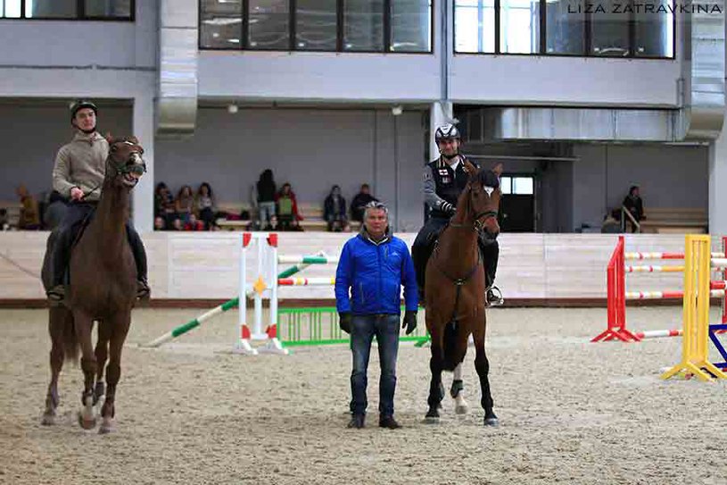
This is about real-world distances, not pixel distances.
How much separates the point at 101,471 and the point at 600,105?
23.3m

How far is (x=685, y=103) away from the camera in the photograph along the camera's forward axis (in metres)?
29.3

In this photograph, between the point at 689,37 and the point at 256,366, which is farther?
the point at 689,37

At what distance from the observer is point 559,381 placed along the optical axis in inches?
516

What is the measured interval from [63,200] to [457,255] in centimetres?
328

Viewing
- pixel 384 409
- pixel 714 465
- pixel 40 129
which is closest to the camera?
pixel 714 465

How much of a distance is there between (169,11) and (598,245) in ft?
35.5

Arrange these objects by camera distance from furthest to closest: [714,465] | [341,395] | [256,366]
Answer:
[256,366]
[341,395]
[714,465]

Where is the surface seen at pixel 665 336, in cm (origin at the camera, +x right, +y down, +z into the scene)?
(416, 129, 1731)

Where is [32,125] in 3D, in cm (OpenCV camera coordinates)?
(-822, -290, 3119)

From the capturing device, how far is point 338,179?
107 feet

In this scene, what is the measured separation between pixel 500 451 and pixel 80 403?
14.8ft

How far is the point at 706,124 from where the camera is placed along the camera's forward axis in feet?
95.1

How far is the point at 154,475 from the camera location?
7.55 m

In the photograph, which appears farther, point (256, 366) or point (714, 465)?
point (256, 366)

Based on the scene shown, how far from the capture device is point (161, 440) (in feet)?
29.6

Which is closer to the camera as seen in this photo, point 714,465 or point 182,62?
point 714,465

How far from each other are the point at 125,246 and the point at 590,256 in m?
19.9

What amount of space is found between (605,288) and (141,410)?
19.1 meters

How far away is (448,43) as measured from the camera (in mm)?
28531

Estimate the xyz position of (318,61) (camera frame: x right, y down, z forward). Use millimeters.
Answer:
(-1020, -4058, 28125)

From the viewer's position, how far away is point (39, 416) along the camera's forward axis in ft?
34.0

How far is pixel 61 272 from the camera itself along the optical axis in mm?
9789
